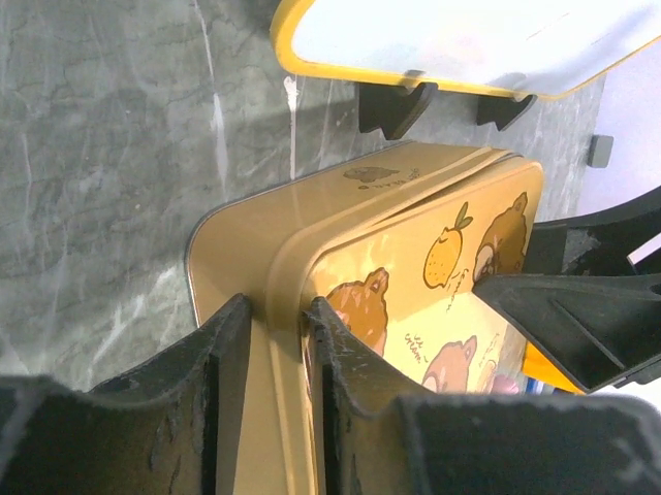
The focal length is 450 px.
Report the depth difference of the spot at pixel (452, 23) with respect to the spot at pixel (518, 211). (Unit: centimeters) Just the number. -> -7
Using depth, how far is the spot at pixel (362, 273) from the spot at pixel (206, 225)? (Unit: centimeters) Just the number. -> 6
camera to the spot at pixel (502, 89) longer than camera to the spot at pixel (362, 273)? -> yes
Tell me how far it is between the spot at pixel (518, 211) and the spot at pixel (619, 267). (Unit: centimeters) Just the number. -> 8
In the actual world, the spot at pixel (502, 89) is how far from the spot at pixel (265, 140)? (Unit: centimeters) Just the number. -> 18
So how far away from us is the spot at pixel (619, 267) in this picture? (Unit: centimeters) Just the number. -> 28
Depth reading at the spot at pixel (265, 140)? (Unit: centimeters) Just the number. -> 18
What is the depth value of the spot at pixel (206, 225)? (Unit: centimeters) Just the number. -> 17
